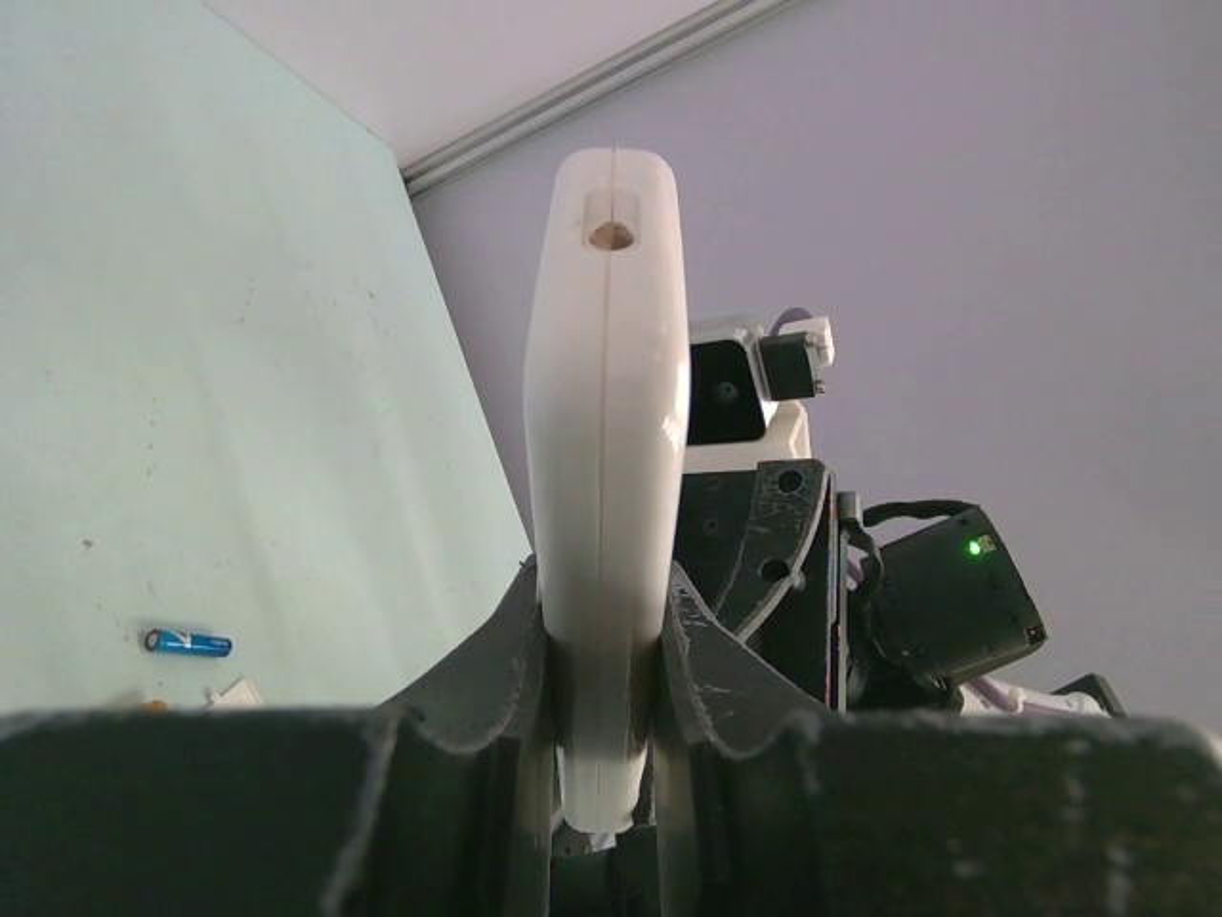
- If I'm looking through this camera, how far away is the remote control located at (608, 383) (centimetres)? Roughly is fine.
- Looks like 8 centimetres.
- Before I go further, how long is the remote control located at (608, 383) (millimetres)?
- I make the remote control located at (608, 383) about 106 millimetres.
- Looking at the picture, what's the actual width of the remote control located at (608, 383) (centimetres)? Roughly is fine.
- Best guess: 2 centimetres.
